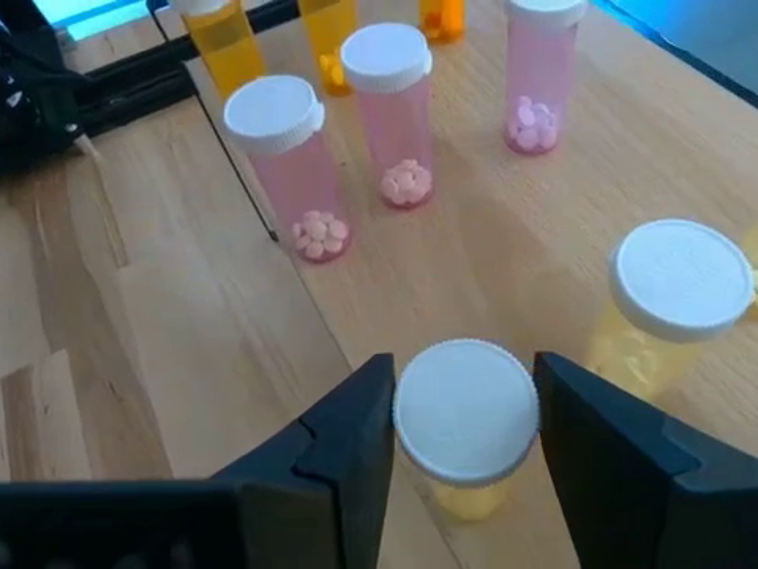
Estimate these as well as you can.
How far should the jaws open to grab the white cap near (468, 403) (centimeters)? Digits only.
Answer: 2.5
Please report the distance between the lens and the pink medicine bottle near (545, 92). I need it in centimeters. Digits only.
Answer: 18.7
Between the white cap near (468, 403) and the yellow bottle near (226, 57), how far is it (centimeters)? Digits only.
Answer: 18.3
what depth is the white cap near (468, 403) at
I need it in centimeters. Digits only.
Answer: 8.9
